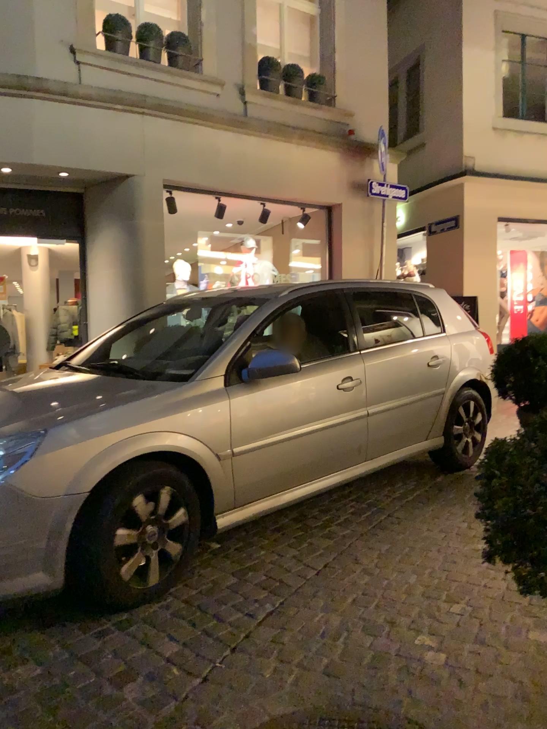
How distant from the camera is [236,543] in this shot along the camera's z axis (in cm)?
323

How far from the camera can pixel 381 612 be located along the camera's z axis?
248cm

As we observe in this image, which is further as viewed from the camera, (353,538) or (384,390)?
(384,390)

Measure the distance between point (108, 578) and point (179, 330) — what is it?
148 centimetres

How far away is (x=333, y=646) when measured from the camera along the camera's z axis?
2.24 meters

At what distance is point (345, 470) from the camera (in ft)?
11.8

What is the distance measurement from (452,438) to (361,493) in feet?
3.02

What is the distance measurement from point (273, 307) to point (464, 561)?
1621 millimetres

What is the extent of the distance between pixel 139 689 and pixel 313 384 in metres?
1.76

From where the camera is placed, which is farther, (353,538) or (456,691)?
(353,538)

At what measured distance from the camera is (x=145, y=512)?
103 inches

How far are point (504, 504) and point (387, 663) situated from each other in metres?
1.09

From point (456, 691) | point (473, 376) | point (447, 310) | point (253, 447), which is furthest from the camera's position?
point (447, 310)

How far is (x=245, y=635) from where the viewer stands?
2340 millimetres

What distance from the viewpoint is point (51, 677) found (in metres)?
2.12

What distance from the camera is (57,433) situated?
8.05 ft

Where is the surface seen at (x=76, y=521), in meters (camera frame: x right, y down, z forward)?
(-0.79, 0.66, 2.43)

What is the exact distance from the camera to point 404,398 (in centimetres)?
394

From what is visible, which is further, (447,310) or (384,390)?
(447,310)

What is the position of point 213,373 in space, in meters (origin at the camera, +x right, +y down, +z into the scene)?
(-0.29, 0.08, 2.97)

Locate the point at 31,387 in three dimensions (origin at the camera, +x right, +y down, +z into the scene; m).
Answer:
(-1.17, 0.15, 2.94)

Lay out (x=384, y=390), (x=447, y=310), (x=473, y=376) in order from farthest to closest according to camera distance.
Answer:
(x=447, y=310)
(x=473, y=376)
(x=384, y=390)

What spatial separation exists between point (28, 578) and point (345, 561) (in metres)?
1.47
